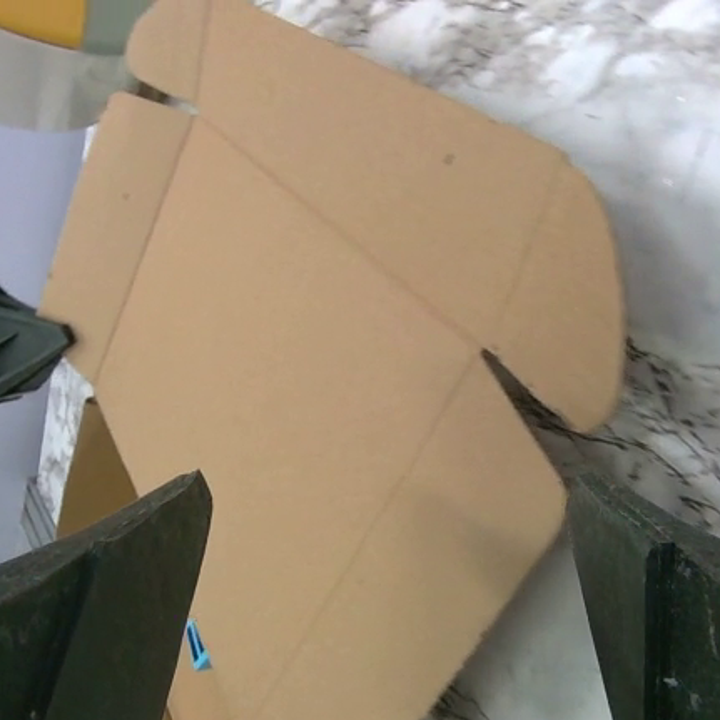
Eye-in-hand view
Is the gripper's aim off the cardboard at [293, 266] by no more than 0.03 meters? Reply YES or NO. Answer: NO.
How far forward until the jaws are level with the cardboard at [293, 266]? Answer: 0.133 meters.
